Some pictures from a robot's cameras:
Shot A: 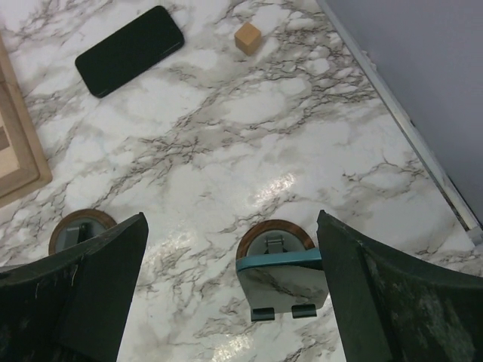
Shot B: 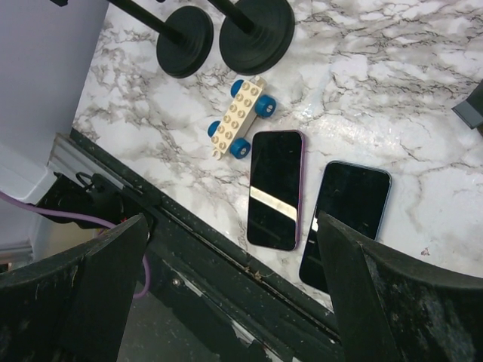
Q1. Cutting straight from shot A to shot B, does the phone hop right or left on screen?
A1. right

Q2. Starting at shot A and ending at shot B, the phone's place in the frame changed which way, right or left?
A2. right

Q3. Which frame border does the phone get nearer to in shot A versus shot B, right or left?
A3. left

